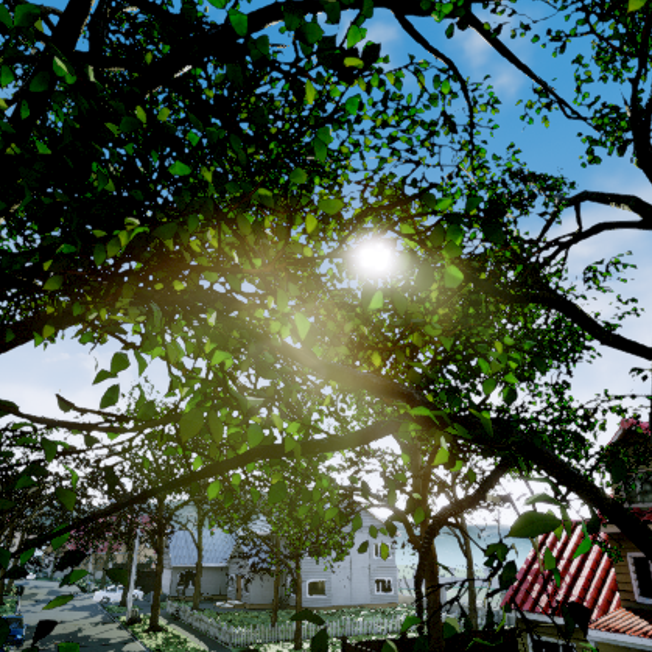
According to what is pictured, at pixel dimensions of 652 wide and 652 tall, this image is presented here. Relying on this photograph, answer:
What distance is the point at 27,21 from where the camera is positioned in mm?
2487

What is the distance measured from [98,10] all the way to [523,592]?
74.5 feet

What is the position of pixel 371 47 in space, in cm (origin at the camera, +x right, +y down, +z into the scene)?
(24, -151, 283)

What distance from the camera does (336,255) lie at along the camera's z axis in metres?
3.35

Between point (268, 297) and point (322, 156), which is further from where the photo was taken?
point (268, 297)

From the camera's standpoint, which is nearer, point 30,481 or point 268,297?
point 30,481

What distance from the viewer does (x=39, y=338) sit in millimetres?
4449

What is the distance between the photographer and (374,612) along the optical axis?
41262 mm

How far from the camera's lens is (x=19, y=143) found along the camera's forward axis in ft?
9.35

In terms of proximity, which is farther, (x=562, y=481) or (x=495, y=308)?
(x=495, y=308)

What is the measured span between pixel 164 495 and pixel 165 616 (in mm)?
11114

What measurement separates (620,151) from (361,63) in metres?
11.0

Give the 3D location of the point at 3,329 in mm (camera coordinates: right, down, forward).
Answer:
(-4879, 63, 7288)

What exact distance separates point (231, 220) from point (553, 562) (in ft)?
11.5

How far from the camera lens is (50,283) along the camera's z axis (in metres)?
3.67

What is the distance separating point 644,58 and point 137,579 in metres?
59.5

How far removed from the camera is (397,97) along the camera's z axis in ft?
30.4

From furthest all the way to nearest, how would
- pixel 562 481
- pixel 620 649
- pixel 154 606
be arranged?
pixel 154 606 > pixel 620 649 > pixel 562 481

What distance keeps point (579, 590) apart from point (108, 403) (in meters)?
20.4

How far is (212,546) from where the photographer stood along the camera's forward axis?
166 feet

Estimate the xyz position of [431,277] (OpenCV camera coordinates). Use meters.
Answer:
(0.67, -0.30, 3.25)

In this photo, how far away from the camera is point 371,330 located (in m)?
15.3

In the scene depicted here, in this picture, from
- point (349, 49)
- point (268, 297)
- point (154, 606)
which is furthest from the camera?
point (154, 606)
